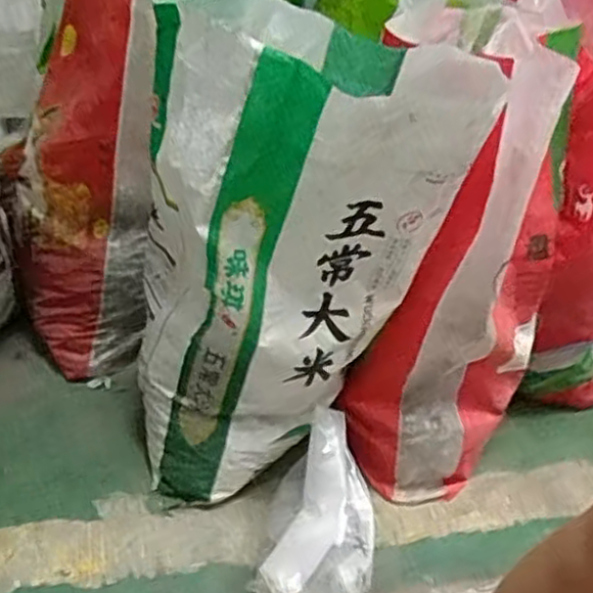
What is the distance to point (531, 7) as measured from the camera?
988 mm

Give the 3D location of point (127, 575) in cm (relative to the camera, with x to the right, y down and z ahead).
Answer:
(-21.4, 35.3, 89.3)

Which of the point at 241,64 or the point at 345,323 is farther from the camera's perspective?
the point at 345,323

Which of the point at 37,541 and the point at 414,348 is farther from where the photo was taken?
the point at 414,348

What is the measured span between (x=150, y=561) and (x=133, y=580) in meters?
0.031

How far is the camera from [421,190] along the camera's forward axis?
76.7 centimetres

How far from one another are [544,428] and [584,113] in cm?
53.5

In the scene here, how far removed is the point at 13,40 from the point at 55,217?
0.333 m

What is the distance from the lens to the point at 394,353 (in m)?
1.014

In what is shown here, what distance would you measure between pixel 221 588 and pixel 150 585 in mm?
89

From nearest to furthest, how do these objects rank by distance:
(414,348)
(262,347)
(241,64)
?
1. (241,64)
2. (262,347)
3. (414,348)

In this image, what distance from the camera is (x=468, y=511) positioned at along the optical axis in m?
1.051

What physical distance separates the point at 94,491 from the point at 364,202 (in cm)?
56.8

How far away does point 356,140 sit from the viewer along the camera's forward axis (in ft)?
2.298

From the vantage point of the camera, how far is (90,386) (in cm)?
112.7

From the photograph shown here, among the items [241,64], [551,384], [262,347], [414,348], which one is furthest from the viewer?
[551,384]

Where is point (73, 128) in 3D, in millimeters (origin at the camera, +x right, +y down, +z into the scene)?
(-289, -218, 917)

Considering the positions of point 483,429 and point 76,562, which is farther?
point 483,429

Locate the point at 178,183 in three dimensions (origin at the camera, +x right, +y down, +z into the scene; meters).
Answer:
(-0.130, -0.124, 0.786)

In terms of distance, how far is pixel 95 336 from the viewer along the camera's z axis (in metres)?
1.108

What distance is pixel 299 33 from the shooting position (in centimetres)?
77.9

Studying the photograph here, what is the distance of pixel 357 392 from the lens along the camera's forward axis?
40.38 inches

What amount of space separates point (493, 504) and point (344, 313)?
15.95 inches
